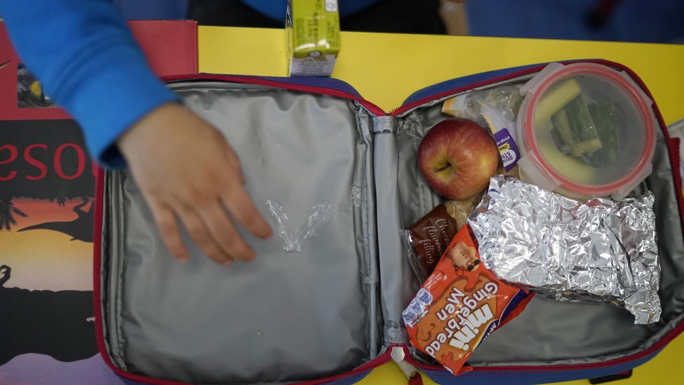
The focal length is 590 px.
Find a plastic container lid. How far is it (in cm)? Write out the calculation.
Location: (585, 131)
Edges: (521, 92), (650, 171)
Size in pixels = √((650 − 521)² + (171 − 92)²) = 151 px
Real size ≈ 13.4 cm
Distance from the camera = focal length × real size / size in pixels = 590 × 13.4 / 151 = 52.4 cm
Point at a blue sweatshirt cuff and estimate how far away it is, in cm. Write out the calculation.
Location: (115, 102)
Edges: (88, 148), (141, 60)
Size in pixels = √((141 − 88)² + (148 − 60)²) = 103 px
Real size ≈ 6.8 cm
Distance from the camera = focal length × real size / size in pixels = 590 × 6.8 / 103 = 39.0 cm
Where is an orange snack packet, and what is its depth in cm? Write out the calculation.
Location: (459, 304)
Edges: (432, 356), (483, 264)
Size in pixels = √((483 − 432)² + (356 − 264)²) = 105 px
Real size ≈ 8.7 cm
Distance from the camera = focal length × real size / size in pixels = 590 × 8.7 / 105 = 48.9 cm
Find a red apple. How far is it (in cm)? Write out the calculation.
Location: (457, 158)
Edges: (438, 122), (477, 192)
Size in pixels = √((477 − 438)² + (192 − 122)²) = 80 px
Real size ≈ 7.1 cm
Distance from the camera = focal length × real size / size in pixels = 590 × 7.1 / 80 = 52.4 cm
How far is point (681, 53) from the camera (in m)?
0.628
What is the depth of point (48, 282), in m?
0.552
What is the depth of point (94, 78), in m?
0.388
